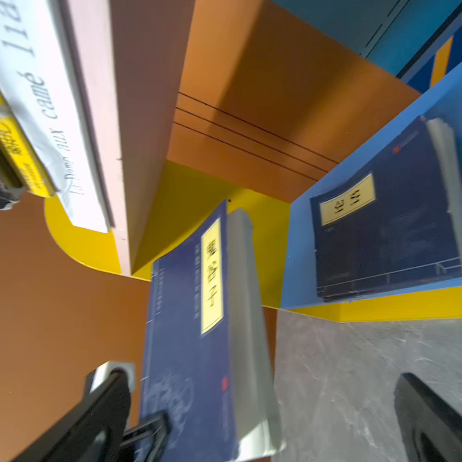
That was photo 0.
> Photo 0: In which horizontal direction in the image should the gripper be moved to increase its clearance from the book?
left
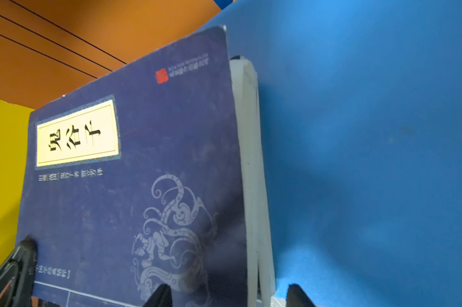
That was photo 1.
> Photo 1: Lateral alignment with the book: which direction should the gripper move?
left
